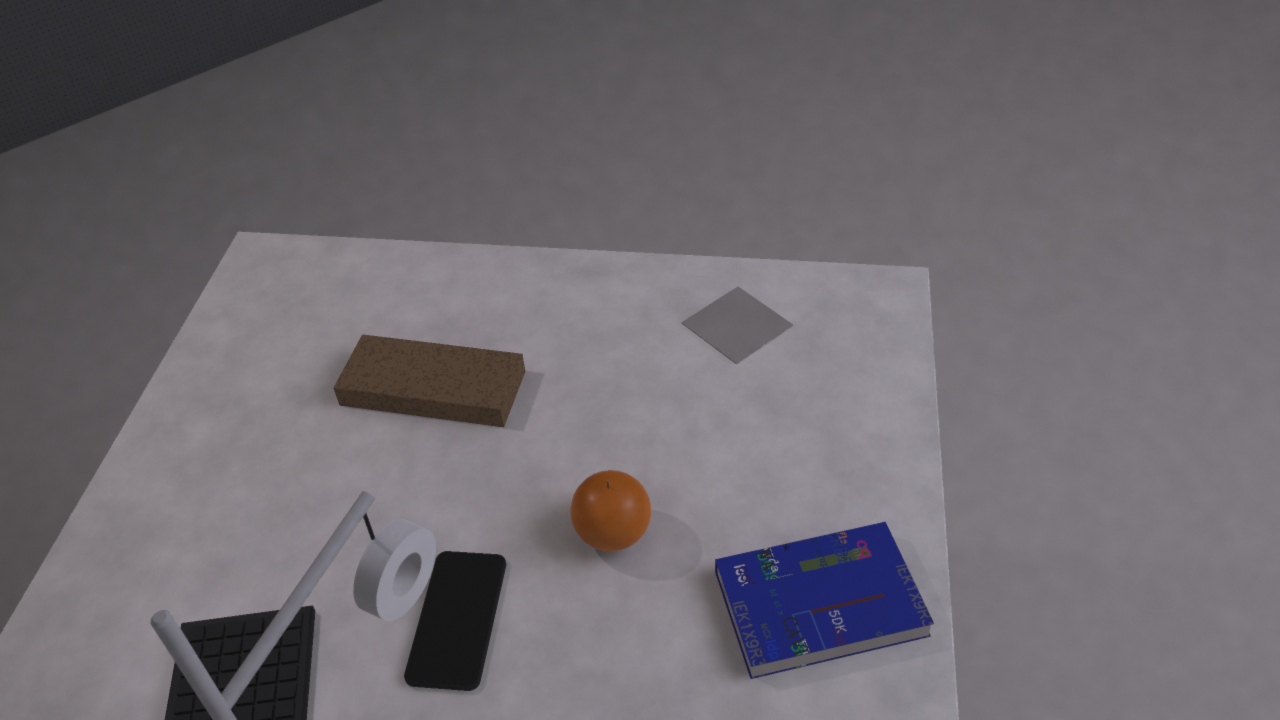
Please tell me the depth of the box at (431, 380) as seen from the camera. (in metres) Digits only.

1.33

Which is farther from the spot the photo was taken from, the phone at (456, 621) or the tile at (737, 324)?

tile

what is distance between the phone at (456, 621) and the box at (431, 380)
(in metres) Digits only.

0.31

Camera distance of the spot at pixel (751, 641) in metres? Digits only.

1.08

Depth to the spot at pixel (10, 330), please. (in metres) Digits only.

2.84

